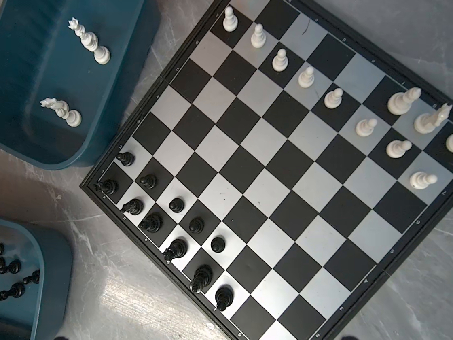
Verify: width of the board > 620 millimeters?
No.

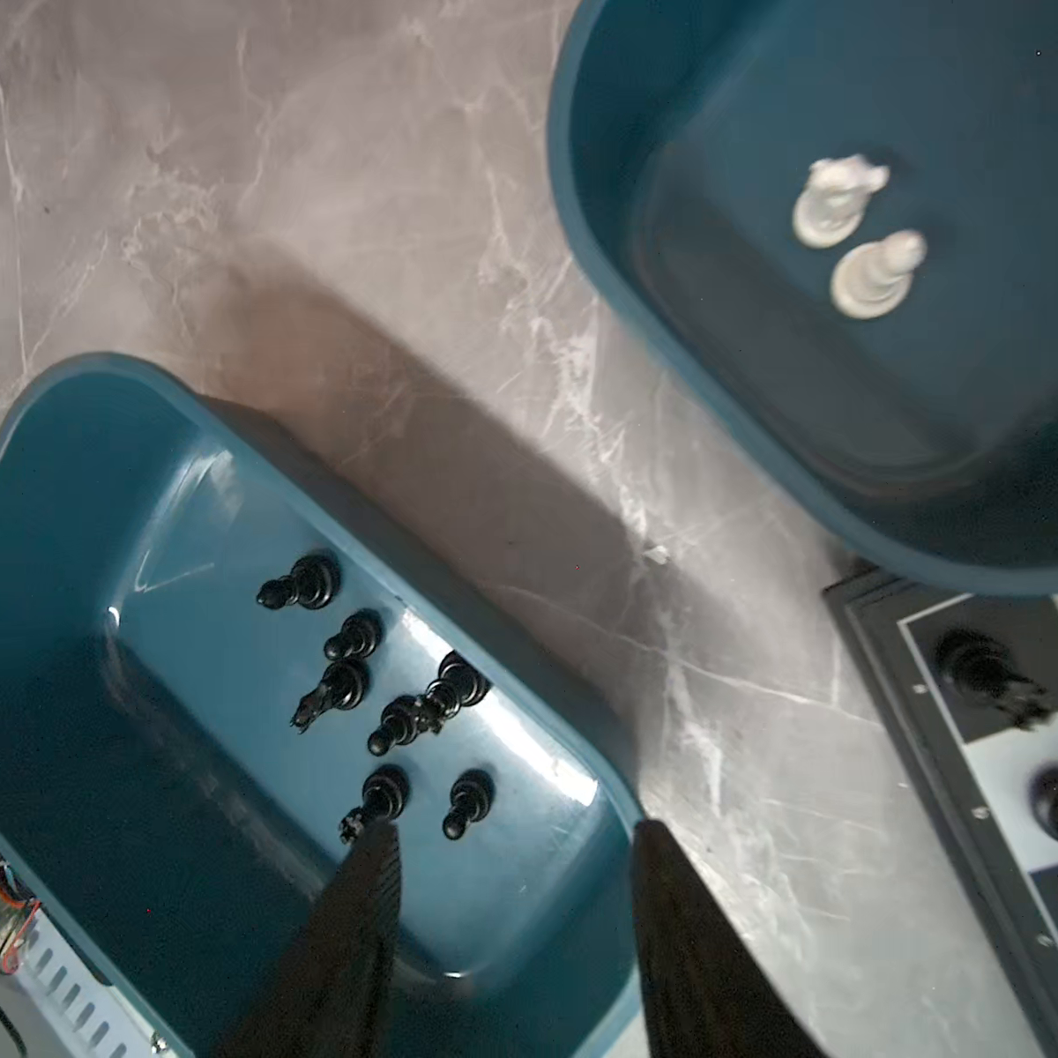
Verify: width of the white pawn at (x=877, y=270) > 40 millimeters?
No.

